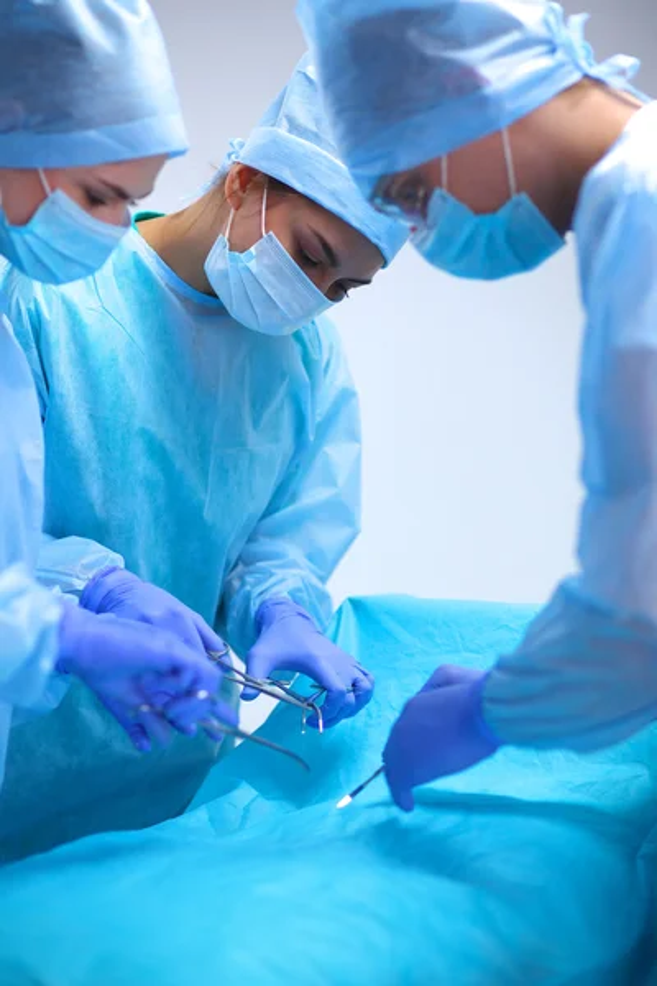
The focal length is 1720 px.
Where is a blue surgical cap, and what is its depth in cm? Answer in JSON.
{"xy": [312, 160], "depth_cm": 191.9}
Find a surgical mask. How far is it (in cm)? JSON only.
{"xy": [263, 283], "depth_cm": 193.9}
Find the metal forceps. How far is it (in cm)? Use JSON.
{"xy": [271, 689], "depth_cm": 185.6}
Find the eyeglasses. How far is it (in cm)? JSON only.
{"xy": [401, 201], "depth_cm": 161.7}
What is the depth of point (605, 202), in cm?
147.9
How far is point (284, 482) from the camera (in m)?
2.20
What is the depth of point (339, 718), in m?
1.96
